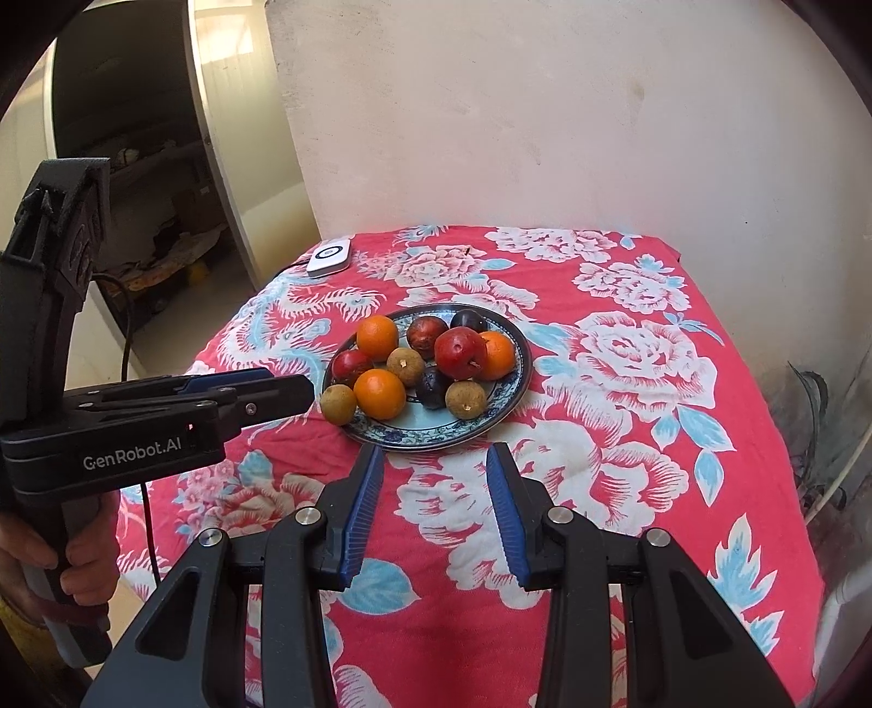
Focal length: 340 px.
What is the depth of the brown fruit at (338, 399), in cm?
19.9
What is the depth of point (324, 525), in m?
0.074
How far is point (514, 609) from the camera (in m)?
0.120
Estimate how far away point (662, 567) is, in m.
0.053
